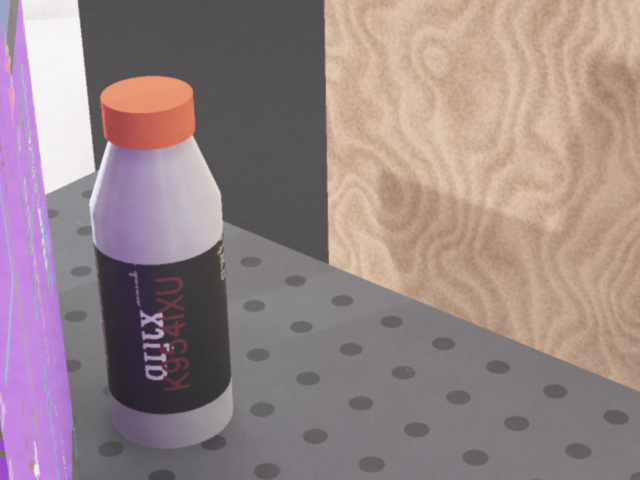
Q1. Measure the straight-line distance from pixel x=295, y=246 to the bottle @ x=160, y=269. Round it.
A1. about 125cm

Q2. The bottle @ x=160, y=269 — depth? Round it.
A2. about 48cm

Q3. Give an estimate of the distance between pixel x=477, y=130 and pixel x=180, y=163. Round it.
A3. about 35cm

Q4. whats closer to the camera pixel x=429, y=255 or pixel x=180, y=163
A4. pixel x=180, y=163

